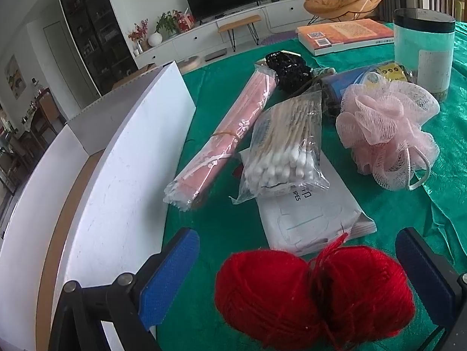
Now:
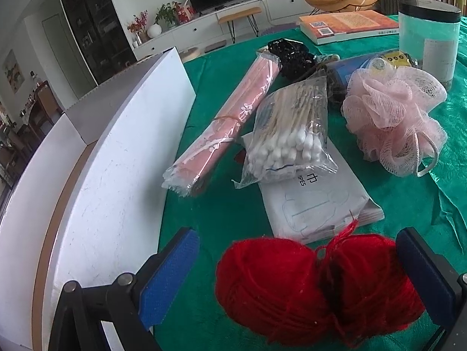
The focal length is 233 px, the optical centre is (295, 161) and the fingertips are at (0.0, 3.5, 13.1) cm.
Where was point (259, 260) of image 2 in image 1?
[256, 270]
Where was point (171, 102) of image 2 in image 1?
[171, 117]
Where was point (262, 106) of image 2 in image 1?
[259, 122]
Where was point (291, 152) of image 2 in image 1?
[285, 169]
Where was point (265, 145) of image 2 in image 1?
[261, 163]
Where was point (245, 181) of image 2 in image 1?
[242, 197]
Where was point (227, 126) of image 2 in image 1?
[225, 142]
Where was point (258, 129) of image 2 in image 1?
[255, 146]
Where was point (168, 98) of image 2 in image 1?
[168, 112]
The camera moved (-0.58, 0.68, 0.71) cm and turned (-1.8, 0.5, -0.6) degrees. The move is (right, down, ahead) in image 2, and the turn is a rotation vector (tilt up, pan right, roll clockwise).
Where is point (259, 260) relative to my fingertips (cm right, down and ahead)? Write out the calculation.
Same point in image 1: (256, 270)
Lens distortion: too large to triangulate
Depth ≈ 10.4 cm
Right of the camera ≈ -1.7 cm
Down from the camera ≈ 4.7 cm
Offset = (right, down, depth) − fingertips = (-1.7, 4.7, 10.4) − (0.0, 3.5, 13.1) = (-1.7, 1.2, -2.7) cm
Between the fingers? maybe
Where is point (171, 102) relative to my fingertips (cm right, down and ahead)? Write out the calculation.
Same point in image 1: (171, 117)
Lens distortion: too large to triangulate
Depth ≈ 27.2 cm
Right of the camera ≈ -16.6 cm
Down from the camera ≈ -8.0 cm
Offset = (right, down, depth) − fingertips = (-16.6, -8.0, 27.2) − (0.0, 3.5, 13.1) = (-16.6, -11.5, 14.1) cm
Between the fingers? no
